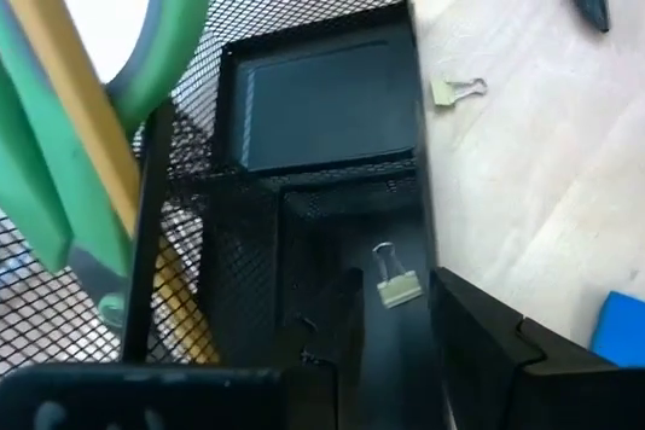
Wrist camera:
Which direction, left or right from the camera's perspective, does the binder clip located at <397, 288> travel if someone pushes it directly away from the pencil located at <94, 144>?
=> right
Which way do you tap the pencil located at <94, 144>, right or left in this view, to open the gap between it and the binder clip located at <397, 288>?
=> left
If an editor dragged the two together until they overlapped, respecting occlusion by depth, which of the pencil located at <94, 144> or the binder clip located at <397, 288> would get covered?
=> the binder clip
